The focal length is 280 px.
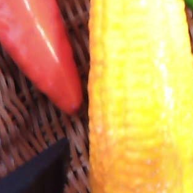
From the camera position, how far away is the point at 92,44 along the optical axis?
112 millimetres

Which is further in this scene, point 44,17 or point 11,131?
point 11,131

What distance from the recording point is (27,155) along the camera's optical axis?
15.3 centimetres

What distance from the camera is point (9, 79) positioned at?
0.491 ft

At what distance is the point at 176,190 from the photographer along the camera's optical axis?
105 millimetres

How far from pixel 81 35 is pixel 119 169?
0.072 m

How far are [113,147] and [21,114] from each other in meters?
0.064

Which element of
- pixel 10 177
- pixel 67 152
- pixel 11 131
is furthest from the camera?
pixel 11 131

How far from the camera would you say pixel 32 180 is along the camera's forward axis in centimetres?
9.3

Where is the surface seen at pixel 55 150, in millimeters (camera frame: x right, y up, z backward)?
(-15, -21, -112)

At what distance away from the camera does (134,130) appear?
10.3 centimetres

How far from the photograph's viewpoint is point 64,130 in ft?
0.511

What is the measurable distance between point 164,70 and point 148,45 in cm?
1.1

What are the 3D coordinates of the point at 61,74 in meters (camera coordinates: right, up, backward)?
(-0.016, 0.010, -0.134)

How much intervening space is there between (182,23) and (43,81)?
0.069 meters

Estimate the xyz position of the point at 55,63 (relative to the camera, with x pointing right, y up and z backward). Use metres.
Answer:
(-0.019, 0.015, -0.133)

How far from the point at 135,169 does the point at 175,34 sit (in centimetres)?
5.3

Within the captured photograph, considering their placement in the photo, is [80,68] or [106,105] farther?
[80,68]

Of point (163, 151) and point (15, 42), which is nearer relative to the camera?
point (163, 151)

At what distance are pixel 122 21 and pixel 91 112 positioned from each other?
3.9cm

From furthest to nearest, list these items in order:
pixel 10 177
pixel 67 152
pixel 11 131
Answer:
pixel 11 131
pixel 67 152
pixel 10 177

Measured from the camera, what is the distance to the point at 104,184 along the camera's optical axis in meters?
0.111

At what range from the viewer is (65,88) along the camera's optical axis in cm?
13.5
